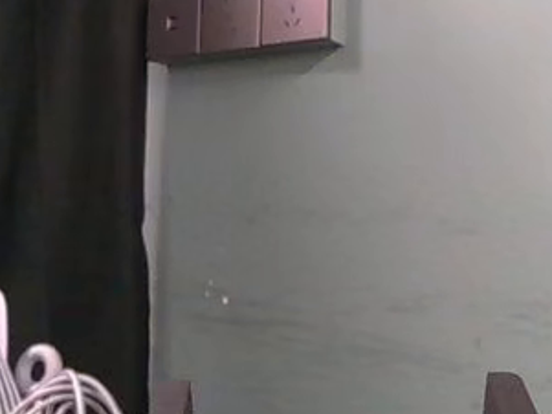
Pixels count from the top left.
Which object has the greater depth, the surface at (452, 123) or the surface at (219, 189)?
1) the surface at (219, 189)
2) the surface at (452, 123)
1
please estimate depth for the surface at (378, 248)
1) 127 cm
2) 76 cm
2
Compute the depth of the surface at (468, 17) in camera coordinates.
1) 71 cm
2) 113 cm
1
Roughly how far is the surface at (354, 24) from the surface at (452, 123) in the actual scene?
1) 23 cm
2) 16 cm
2
is the surface at (354, 24) closer than 40 cm to the camera
1) No
2) Yes
1
